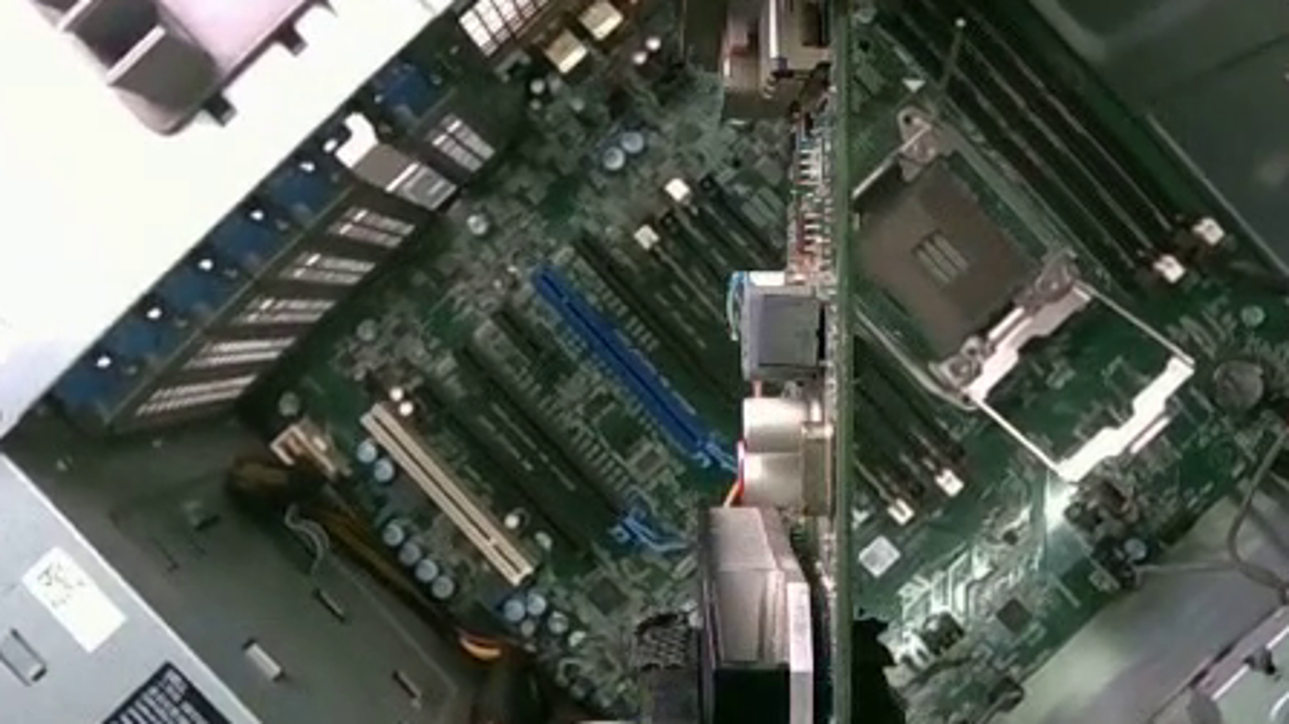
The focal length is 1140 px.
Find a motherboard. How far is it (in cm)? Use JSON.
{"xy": [520, 402], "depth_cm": 43.6}
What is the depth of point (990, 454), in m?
0.437
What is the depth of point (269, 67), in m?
0.455
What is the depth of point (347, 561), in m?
0.418
